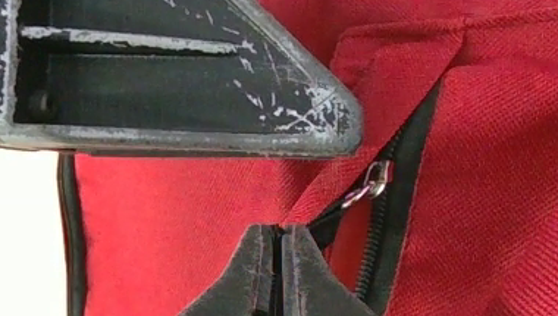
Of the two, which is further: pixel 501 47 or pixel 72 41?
pixel 501 47

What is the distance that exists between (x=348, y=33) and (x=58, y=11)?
0.307ft

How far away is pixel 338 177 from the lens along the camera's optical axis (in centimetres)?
17.6

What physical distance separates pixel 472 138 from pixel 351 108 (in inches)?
1.54

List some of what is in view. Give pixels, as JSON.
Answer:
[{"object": "metal ring", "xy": [369, 182]}]

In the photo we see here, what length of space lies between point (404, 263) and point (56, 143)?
0.310ft

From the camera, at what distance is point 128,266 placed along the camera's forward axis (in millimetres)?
264

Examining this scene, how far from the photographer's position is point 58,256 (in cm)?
48.1

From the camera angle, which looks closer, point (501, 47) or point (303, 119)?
point (303, 119)

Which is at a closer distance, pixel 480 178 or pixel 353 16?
pixel 480 178

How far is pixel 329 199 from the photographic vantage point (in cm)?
17.6

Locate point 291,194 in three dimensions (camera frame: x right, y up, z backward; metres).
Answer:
(0.004, -0.012, -0.209)

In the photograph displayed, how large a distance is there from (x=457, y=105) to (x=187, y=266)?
123 millimetres

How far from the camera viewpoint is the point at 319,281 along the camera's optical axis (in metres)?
0.106

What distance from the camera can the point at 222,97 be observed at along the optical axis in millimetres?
150

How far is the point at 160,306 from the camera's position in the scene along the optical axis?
254mm

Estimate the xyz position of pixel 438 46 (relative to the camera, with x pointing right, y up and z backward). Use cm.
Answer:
(4.6, 3.2, -18.3)

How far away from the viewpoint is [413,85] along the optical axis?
0.180 metres
